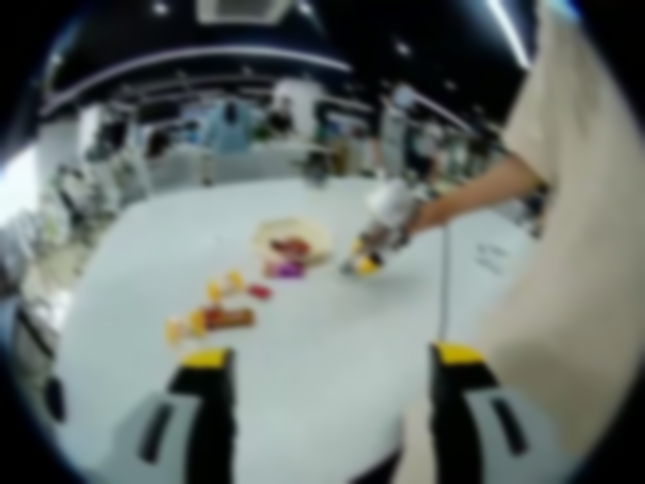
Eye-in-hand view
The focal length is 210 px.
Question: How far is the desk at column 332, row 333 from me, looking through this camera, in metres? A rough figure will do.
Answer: 0.33

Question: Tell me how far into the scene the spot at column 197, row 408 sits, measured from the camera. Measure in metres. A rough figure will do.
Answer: 0.05

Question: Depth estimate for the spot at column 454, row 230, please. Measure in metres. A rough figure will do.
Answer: 0.81

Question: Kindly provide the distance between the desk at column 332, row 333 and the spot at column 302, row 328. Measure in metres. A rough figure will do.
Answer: 0.05

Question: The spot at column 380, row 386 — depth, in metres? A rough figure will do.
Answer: 0.25

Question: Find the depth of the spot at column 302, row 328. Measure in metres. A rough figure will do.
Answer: 0.34

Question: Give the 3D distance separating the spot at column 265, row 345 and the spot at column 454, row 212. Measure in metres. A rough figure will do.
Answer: 0.39

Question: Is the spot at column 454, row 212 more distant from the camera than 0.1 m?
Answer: yes

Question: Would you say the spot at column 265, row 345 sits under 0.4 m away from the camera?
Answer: yes

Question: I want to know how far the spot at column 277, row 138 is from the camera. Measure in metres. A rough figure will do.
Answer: 2.89

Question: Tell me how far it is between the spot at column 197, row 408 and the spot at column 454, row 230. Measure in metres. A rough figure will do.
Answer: 0.98

